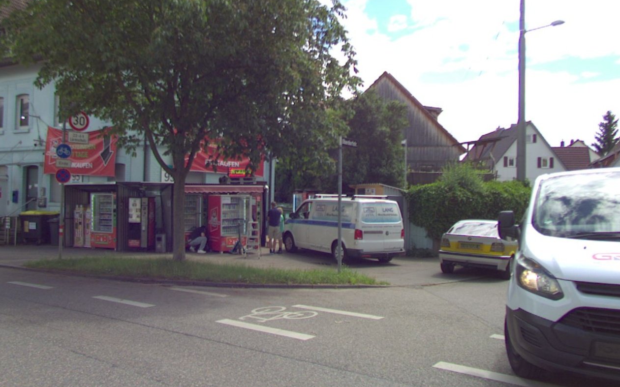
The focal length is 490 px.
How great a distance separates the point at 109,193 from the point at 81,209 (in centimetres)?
119

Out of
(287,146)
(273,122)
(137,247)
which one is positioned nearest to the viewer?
(287,146)

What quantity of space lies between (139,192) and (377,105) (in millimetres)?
9415

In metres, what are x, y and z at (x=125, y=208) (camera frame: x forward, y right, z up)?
(16.64, -6.46, -0.50)

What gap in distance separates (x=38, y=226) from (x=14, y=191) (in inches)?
137

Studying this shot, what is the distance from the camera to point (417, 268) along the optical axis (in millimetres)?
14211

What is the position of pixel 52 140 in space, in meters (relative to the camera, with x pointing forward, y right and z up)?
(19.26, -10.61, 2.13)

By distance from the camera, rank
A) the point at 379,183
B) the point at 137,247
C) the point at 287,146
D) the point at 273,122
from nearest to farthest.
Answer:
the point at 287,146, the point at 273,122, the point at 137,247, the point at 379,183

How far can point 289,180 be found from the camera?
2556 cm

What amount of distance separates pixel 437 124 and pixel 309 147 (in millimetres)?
18018

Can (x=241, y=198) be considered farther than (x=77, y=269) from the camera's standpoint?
Yes

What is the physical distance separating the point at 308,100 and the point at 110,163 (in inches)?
367

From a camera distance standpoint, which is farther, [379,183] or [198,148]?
[379,183]

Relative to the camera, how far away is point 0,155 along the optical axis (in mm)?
20536

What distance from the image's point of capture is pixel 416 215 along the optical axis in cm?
1752

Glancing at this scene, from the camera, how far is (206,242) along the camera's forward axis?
16.6 metres

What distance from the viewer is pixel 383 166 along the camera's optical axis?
18.6m

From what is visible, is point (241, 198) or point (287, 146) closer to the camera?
point (287, 146)

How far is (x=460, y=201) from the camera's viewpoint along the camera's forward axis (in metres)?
16.8

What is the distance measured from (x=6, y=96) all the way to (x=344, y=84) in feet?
55.8

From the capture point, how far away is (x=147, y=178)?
57.4 ft

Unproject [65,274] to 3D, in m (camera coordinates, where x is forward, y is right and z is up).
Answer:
(11.52, -6.02, -1.95)

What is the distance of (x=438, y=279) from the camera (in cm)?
1218
